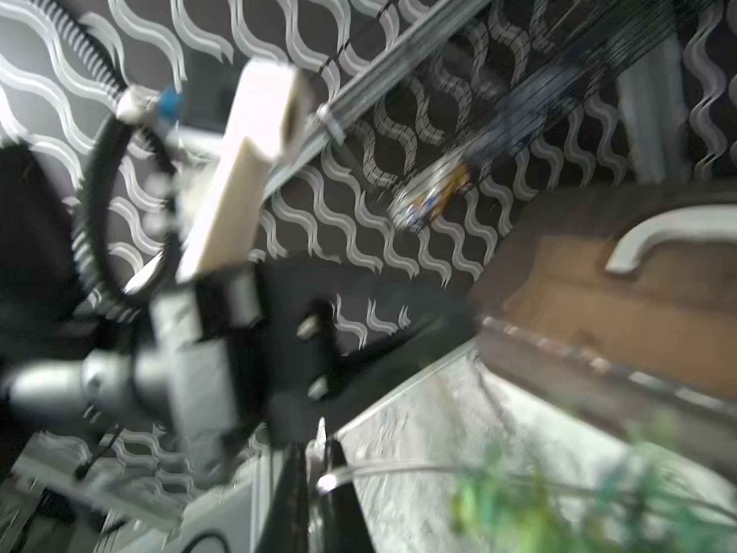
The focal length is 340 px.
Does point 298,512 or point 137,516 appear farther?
point 137,516

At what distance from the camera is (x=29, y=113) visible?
12.04 inches

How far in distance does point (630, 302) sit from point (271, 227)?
37.2 cm

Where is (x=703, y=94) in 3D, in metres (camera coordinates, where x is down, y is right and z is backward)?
(-0.204, 0.396, -0.458)

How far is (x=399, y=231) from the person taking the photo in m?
0.502

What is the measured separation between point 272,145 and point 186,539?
76.6cm

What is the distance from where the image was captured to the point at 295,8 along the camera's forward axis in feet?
1.116

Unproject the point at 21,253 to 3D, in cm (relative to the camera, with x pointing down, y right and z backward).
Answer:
(-0.9, -13.8, -11.6)

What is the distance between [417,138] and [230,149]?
0.360 metres

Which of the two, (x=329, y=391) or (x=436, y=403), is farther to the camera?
(x=436, y=403)

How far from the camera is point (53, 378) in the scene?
0.432 feet

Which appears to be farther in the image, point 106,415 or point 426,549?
point 426,549

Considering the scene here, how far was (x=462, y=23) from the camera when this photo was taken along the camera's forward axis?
381 millimetres

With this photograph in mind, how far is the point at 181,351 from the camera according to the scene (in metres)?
0.097

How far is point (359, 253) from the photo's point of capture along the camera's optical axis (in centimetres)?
49.9

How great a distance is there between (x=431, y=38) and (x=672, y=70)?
0.317m

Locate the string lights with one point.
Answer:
[403,469]

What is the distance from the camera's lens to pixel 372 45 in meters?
0.375
